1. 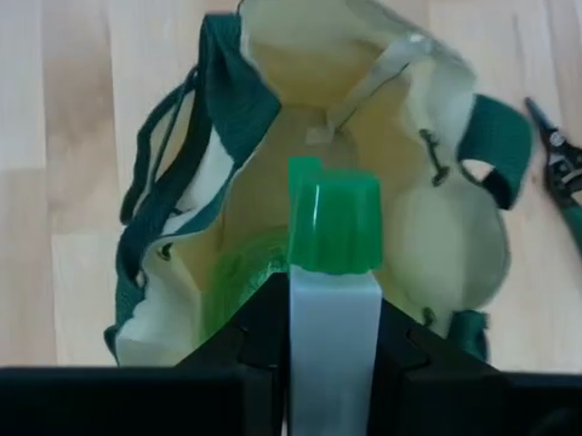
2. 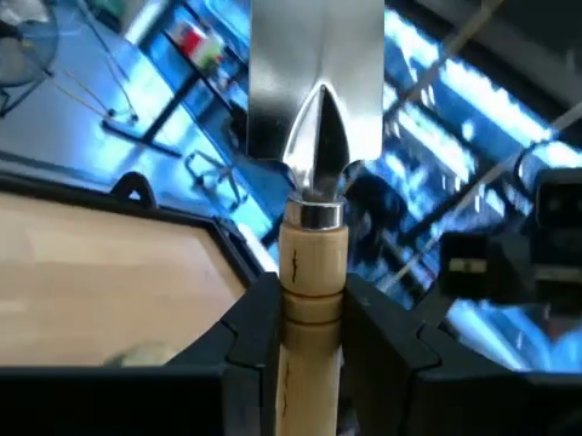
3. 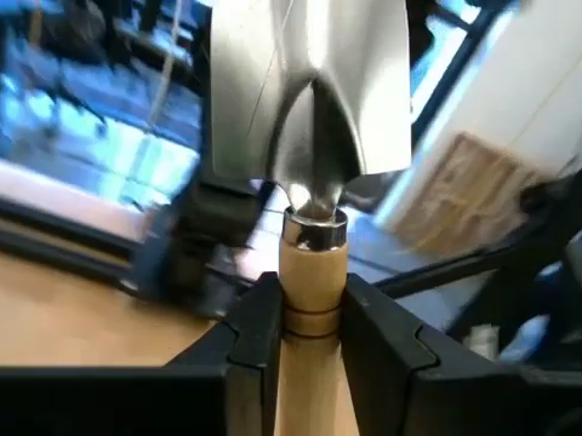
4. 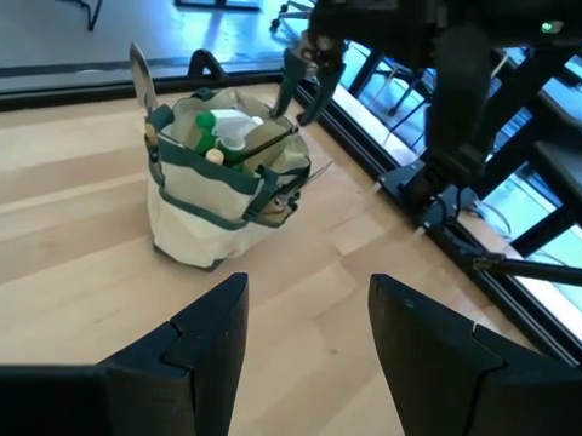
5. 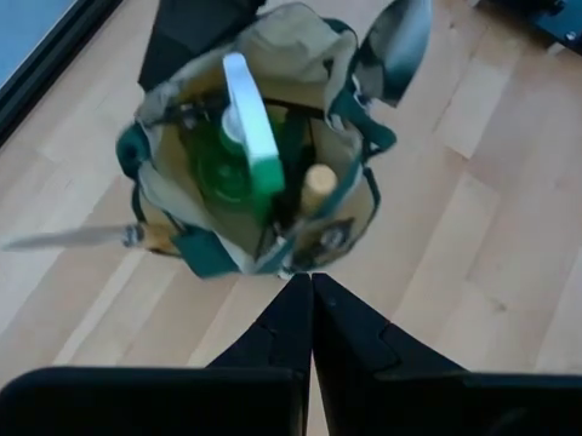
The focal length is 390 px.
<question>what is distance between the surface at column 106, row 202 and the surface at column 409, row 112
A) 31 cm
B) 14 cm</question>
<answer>A</answer>
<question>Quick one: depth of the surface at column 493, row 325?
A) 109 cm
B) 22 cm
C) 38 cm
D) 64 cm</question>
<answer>C</answer>
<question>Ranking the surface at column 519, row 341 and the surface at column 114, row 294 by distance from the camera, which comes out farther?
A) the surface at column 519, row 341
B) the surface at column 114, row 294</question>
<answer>A</answer>
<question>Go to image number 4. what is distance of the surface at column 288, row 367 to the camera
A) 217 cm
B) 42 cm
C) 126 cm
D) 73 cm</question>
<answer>B</answer>
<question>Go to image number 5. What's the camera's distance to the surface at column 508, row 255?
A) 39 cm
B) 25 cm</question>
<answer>A</answer>
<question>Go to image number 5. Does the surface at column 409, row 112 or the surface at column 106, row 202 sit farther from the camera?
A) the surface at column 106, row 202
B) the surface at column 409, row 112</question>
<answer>B</answer>
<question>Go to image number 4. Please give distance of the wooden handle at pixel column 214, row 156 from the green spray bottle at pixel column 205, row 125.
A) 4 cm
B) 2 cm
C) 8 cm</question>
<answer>A</answer>
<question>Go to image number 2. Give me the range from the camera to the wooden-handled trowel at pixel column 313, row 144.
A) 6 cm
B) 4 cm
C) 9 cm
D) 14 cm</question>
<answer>C</answer>
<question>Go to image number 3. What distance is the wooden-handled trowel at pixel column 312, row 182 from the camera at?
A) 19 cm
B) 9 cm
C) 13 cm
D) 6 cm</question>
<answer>B</answer>
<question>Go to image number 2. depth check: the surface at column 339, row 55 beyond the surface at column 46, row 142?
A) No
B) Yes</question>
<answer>A</answer>
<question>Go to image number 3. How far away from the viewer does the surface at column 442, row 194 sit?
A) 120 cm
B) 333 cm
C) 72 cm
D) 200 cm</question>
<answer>B</answer>
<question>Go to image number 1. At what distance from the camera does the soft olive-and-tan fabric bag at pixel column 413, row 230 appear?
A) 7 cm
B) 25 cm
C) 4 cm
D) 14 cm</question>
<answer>D</answer>
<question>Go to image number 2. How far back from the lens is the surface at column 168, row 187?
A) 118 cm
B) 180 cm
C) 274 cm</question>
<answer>C</answer>
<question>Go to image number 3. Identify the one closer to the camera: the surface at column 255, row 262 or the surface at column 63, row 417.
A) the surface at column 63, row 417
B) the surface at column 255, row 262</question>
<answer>A</answer>
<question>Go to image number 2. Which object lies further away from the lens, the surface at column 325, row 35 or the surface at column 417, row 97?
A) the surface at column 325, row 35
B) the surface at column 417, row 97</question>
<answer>B</answer>
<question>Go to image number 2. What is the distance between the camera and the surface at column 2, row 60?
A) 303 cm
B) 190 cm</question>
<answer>B</answer>
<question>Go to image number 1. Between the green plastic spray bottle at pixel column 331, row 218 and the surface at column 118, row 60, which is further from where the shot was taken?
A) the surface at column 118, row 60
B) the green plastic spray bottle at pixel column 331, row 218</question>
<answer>A</answer>
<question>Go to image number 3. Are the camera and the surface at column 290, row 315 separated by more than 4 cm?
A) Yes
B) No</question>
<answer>A</answer>
